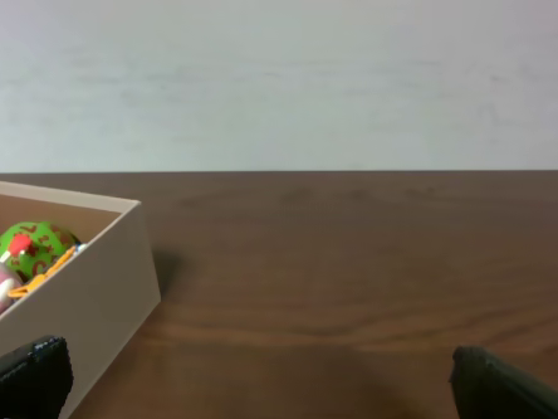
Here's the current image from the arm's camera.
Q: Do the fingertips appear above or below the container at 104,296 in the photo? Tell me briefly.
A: The fingertips appear below the container at 104,296 in the photo.
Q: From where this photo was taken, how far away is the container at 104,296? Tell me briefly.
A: About 30.1 cm from the camera.
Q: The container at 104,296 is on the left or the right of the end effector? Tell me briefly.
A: Hmm, left.
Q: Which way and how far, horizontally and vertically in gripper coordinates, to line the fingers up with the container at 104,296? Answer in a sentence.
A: Go 11.4 cm to the left and 10.2 cm down.
